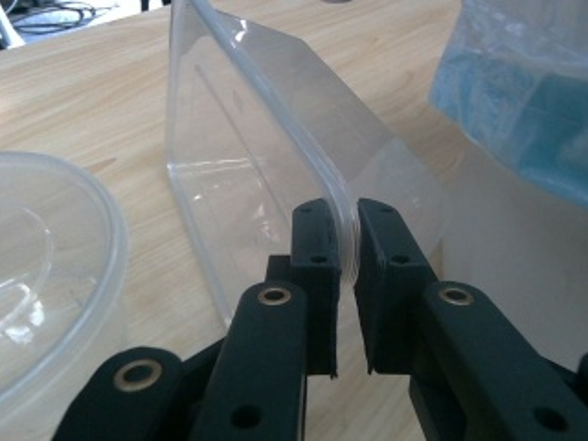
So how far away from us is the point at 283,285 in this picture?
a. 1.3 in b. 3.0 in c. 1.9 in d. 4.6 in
b
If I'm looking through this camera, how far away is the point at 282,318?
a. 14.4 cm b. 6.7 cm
b
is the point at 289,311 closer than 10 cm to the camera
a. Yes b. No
a
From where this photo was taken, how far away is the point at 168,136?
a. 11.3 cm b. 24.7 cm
b
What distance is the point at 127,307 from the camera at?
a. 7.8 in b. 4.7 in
a
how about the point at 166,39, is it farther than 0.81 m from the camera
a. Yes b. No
b
